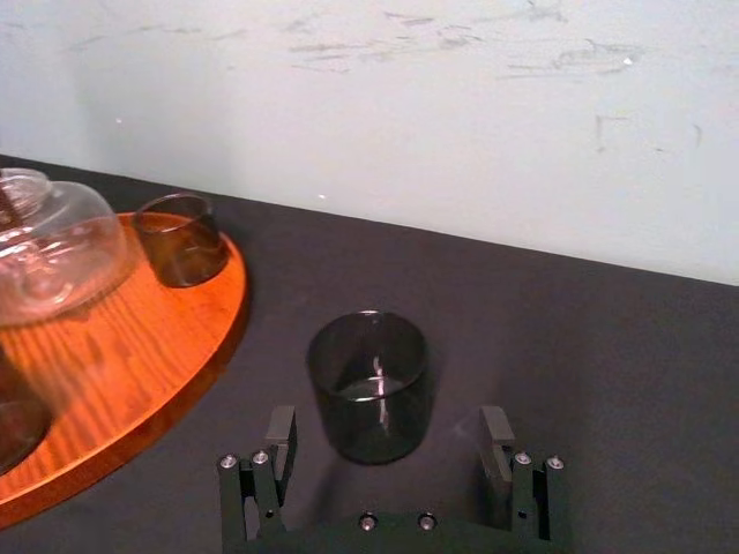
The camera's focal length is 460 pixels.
Estimate the camera's range to pixel (208, 387). [cm] A rough figure will do. Just the number. Answer: 30
What's the distance to pixel (289, 278) from the camera position? [cm] A rough figure will do. Just the number. Answer: 40
Need to know how much deeper pixel (155, 195) is than pixel (191, 212). [cm] A rough figure will do. Just the number. Answer: 16
What is the direct line distance between pixel (155, 195) and pixel (25, 286)? [cm] A rough figure will do. Just the number. Answer: 26
What is the distance between the camera and pixel (482, 77)? [cm] A rough figure will do. Just the number. Answer: 35
What's the distance to pixel (25, 286) from the camera position? [cm] A rough figure will do. Just the number. Answer: 34
How far into the scene is pixel (217, 268), counting from the camera? [cm] A rough figure will do. Just the number. Answer: 40
